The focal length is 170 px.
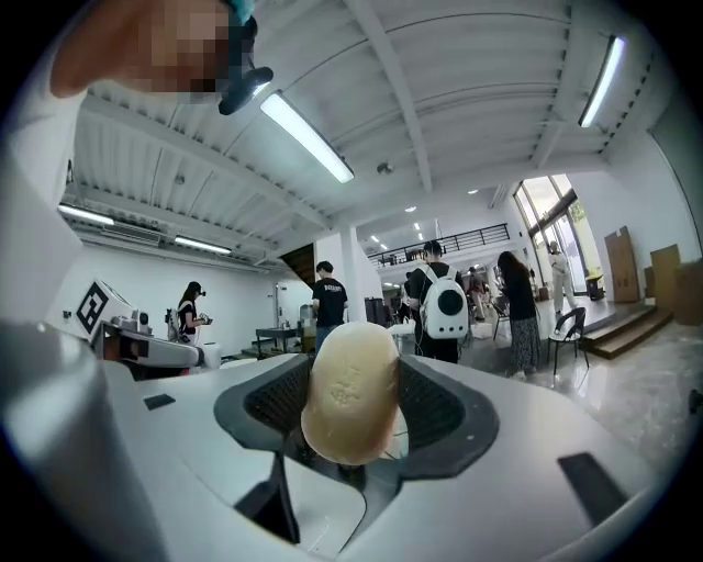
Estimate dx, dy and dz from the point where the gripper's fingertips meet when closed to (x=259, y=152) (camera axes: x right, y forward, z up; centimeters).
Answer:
(-107.1, 138.8, 147.3)

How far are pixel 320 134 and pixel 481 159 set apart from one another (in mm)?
2259

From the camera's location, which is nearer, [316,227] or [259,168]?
[259,168]

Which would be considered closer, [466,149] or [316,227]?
[466,149]

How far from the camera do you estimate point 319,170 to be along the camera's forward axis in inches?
77.71

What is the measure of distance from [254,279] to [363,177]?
4579mm

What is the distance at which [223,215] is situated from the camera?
8.144ft

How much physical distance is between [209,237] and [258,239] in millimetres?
1166

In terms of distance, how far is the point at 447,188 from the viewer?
215.7 cm

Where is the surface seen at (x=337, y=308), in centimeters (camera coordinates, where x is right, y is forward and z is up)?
(-21.0, 212.0, -42.9)

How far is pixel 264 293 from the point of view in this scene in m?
5.169

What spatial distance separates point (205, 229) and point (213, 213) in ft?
1.499

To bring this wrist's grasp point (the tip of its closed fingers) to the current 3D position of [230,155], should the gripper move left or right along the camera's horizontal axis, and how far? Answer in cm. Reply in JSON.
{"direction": "left", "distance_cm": 143.0}

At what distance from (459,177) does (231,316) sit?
6.175 m

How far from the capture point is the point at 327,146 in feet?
4.276

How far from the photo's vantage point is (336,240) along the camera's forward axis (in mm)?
3809

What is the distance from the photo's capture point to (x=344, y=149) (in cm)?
168.7

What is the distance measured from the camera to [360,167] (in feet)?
6.572

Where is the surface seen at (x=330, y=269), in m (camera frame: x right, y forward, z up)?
(-0.342, 2.356, 0.092)

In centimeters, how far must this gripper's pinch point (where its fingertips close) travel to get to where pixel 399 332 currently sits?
217.5

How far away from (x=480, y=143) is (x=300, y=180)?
2.490 m

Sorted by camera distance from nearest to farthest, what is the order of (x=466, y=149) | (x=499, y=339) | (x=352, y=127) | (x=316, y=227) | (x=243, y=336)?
1. (x=352, y=127)
2. (x=466, y=149)
3. (x=499, y=339)
4. (x=316, y=227)
5. (x=243, y=336)

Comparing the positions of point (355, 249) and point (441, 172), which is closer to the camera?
point (441, 172)

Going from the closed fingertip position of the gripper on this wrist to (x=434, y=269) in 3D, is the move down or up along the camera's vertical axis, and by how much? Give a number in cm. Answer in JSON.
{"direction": "up", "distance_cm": 10.7}

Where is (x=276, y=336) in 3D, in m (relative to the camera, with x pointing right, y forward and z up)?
(-1.480, 2.900, -1.155)

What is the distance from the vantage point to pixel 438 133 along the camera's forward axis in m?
1.444

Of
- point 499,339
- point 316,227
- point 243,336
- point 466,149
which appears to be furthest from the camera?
point 243,336
